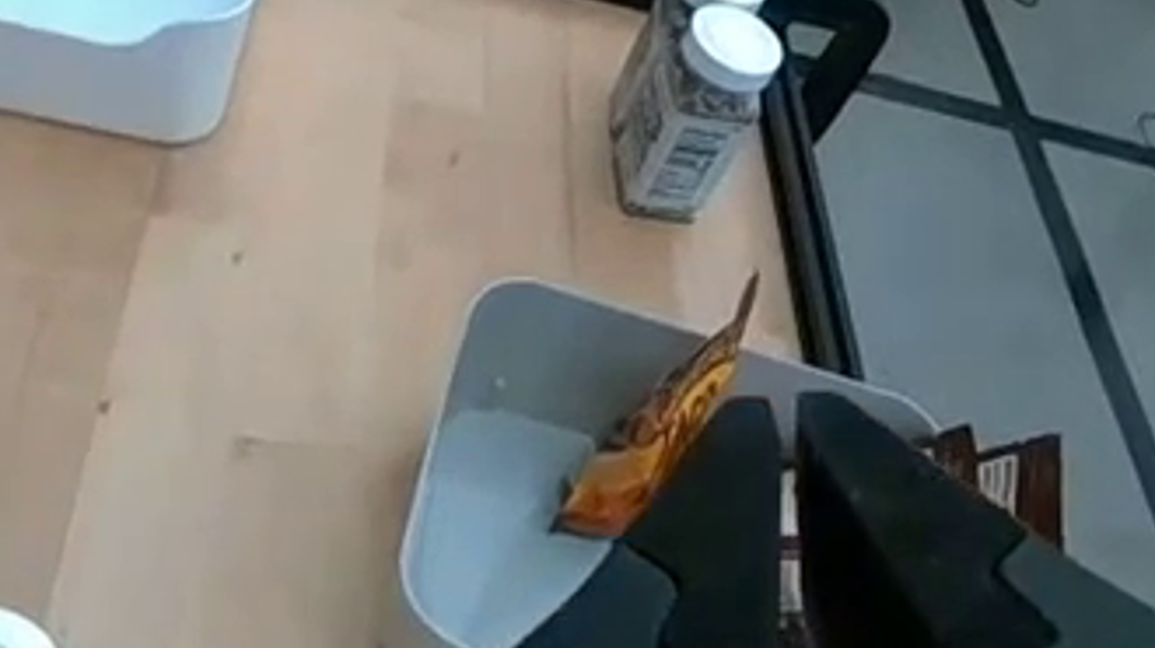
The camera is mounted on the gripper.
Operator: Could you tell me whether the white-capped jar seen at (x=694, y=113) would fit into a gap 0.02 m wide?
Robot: No
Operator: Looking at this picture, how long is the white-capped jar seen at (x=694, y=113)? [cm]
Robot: Along its longest axis, the white-capped jar seen at (x=694, y=113) measures 11.1 cm.
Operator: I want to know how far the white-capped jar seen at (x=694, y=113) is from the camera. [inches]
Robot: The camera sees the white-capped jar seen at (x=694, y=113) at a depth of 20.3 in.
